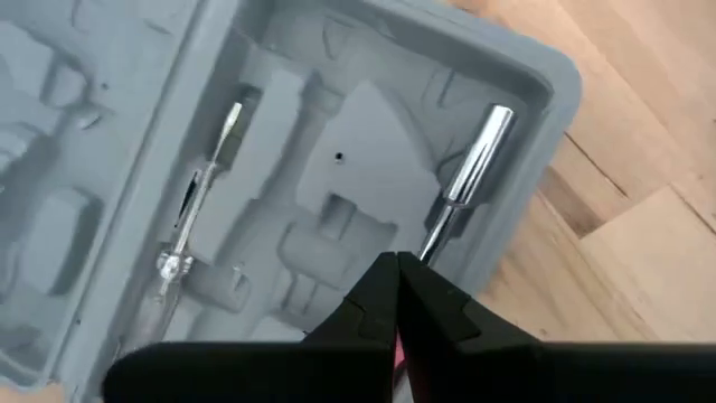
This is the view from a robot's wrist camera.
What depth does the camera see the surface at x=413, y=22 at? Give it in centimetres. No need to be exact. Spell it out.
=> twelve centimetres
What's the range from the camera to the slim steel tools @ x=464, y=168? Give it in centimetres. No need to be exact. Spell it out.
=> twelve centimetres
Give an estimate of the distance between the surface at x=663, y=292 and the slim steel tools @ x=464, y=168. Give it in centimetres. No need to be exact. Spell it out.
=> eight centimetres
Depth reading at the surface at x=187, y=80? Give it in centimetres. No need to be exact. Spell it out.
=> thirteen centimetres
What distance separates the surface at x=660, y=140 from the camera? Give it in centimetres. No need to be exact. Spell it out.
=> twelve centimetres
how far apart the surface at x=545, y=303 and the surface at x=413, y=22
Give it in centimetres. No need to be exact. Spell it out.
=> eleven centimetres
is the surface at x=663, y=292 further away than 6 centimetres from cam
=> yep
